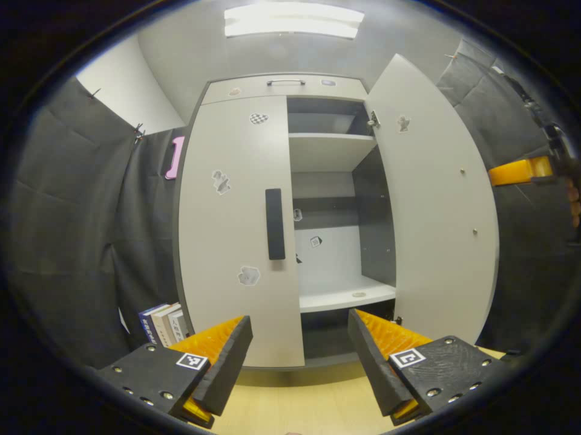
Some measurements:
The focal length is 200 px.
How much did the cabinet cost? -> Can't tell from the photo.
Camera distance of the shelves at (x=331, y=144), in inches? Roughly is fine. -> 20 inches
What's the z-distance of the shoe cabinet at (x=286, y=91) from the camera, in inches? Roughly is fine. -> 19 inches
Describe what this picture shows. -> A gripper with two orange and black fingers faces a tall light-colored cabinet with its right door open, showing mostly empty shelves, in a space lined with dark fabric.
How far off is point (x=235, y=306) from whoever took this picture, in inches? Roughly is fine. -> 15 inches
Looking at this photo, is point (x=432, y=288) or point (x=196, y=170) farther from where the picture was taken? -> point (x=196, y=170)
